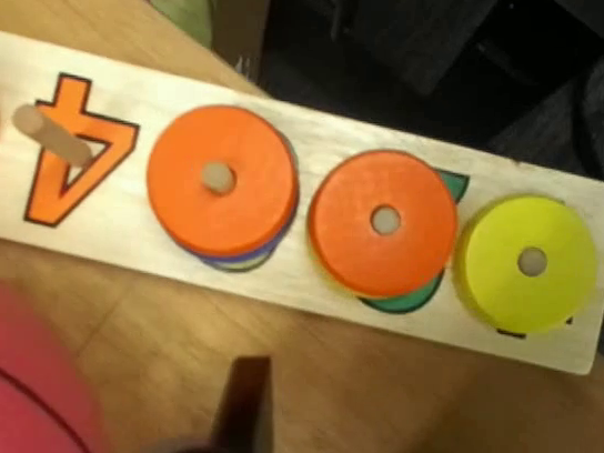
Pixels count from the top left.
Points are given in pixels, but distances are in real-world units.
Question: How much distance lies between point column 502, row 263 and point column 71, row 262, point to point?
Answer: I'd say 12 centimeters.

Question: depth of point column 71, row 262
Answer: Point column 71, row 262 sits about 23 centimeters away.

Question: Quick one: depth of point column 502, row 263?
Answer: 21 centimeters, roughly.

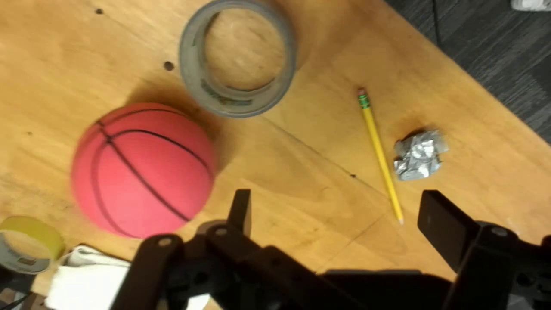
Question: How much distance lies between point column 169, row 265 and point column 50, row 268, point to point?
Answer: I'd say 49 centimeters.

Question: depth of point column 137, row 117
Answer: Point column 137, row 117 sits about 25 centimeters away.

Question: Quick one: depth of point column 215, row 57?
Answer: 29 centimeters, roughly.

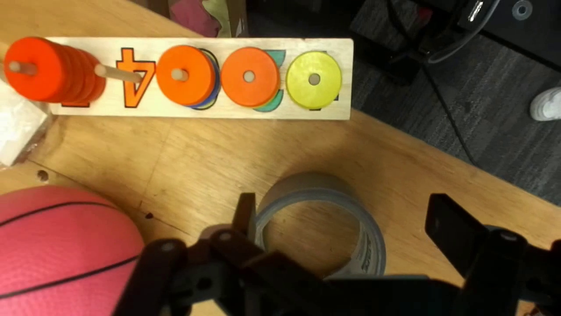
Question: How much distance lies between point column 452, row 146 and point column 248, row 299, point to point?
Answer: I'd say 119 centimeters.

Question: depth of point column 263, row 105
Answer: Point column 263, row 105 sits about 21 centimeters away.

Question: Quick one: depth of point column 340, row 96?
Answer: 22 centimeters, roughly.

